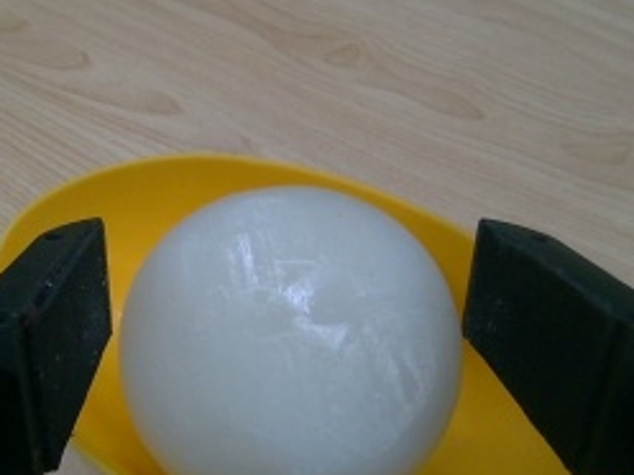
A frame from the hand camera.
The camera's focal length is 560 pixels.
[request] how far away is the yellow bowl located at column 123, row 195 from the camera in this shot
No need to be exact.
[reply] 127 mm.
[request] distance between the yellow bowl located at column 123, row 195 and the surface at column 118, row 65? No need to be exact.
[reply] 119 mm.
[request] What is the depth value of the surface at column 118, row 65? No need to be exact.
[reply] 222 mm.
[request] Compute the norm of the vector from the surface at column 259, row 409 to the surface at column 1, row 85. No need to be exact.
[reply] 197 mm.
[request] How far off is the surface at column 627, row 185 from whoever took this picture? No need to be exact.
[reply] 198 mm.
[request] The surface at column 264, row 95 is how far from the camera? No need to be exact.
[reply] 215 mm.
